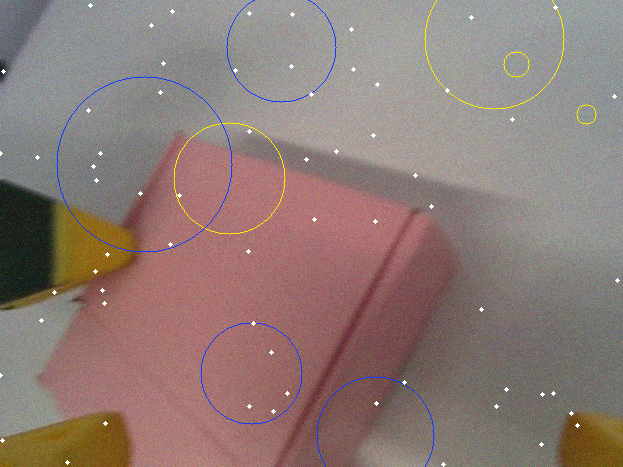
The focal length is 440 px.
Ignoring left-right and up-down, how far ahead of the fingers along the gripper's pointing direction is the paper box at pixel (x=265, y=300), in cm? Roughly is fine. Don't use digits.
Six centimetres

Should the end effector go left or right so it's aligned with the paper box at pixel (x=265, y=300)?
Left

